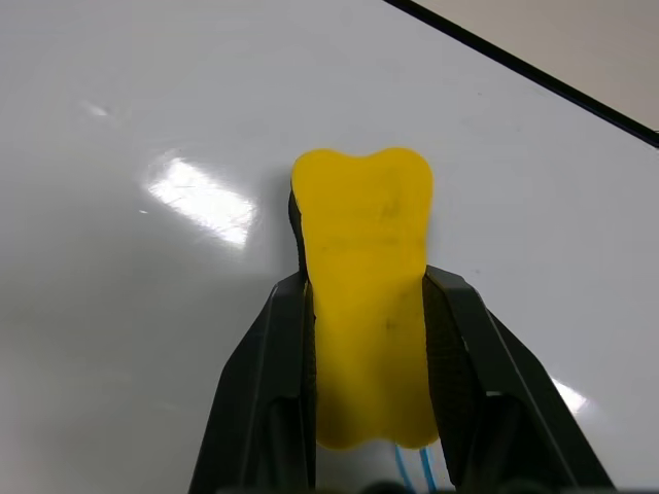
A straight line from the eraser @ column 366, row 310 to the point at column 411, row 176 would be 0.035 m long.
In the comparison between the point at column 515, row 418 and the point at column 334, row 361, the closer to the camera is the point at column 515, row 418.
Measured from the camera, the eraser @ column 366, row 310 is 0.090 m away.
The point at column 309, row 257 appears at a camera distance of 0.093 m.
The point at column 389, row 221 appears at a camera distance of 0.096 m.
